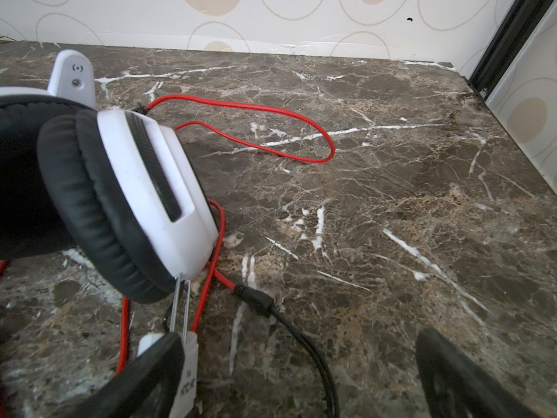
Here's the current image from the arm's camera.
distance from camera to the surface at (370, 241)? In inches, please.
I'd say 7.4 inches.
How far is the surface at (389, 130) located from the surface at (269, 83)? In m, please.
roughly 0.169 meters
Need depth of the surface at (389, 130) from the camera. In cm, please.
Somewhere near 26.6 centimeters.
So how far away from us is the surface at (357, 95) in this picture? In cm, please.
The depth is 30.6 centimeters.
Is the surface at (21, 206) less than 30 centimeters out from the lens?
yes
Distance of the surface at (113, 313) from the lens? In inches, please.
Looks like 6.5 inches.
